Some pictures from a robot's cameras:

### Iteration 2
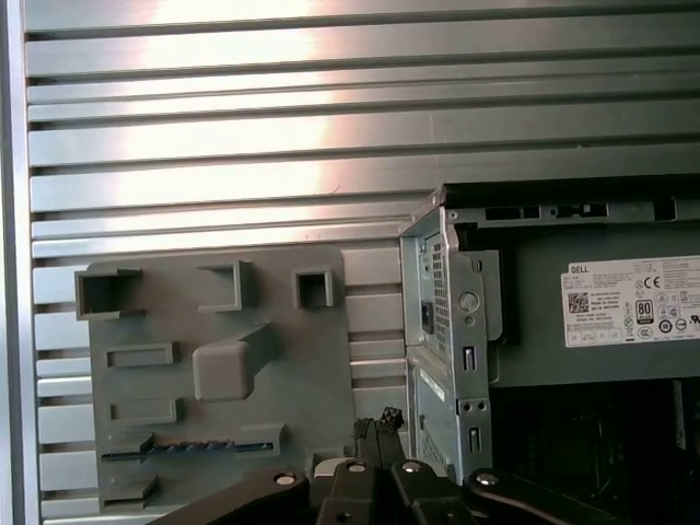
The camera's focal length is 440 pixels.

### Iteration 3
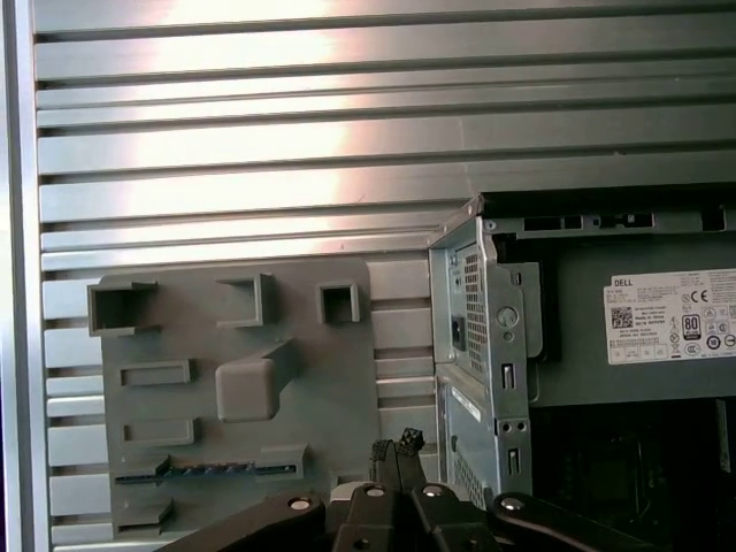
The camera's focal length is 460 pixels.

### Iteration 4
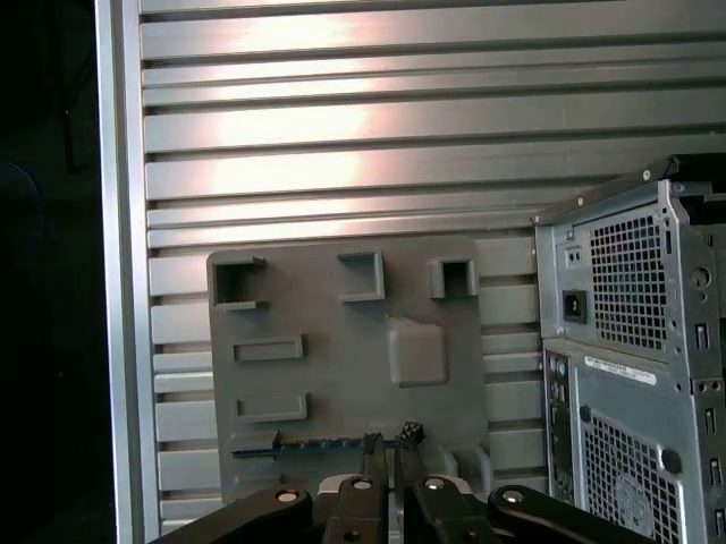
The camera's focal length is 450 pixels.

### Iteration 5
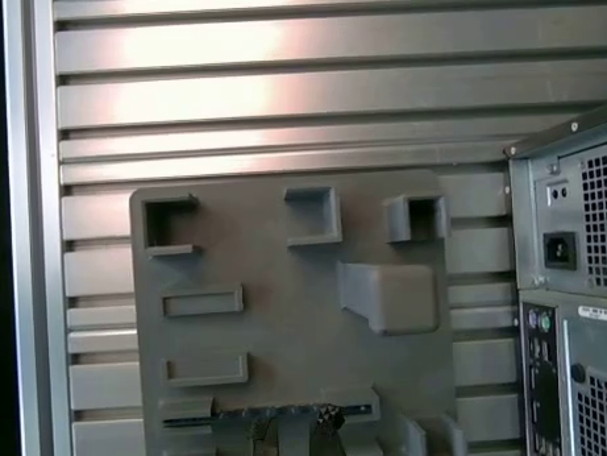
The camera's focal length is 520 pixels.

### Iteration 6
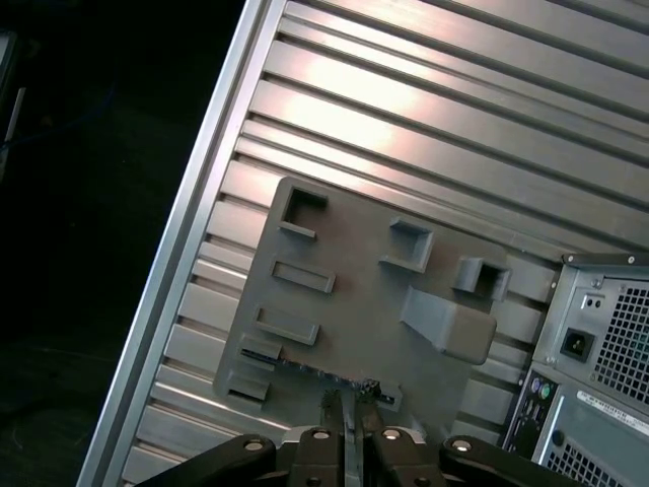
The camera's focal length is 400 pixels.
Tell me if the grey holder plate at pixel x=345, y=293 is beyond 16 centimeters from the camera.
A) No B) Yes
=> B
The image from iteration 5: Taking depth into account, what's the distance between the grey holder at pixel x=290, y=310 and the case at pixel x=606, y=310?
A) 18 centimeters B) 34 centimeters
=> A
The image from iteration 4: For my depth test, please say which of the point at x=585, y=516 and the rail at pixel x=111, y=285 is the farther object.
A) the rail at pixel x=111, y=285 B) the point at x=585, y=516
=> A
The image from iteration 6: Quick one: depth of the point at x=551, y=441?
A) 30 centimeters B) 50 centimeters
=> A
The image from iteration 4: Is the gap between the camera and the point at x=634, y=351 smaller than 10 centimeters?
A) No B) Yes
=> A
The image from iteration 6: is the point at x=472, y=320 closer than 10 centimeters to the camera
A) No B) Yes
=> A
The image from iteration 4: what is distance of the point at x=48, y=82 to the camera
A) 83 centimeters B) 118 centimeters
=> B
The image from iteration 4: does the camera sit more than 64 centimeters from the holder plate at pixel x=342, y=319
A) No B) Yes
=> A
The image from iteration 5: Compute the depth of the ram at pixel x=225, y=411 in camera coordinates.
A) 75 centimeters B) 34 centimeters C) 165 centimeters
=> B
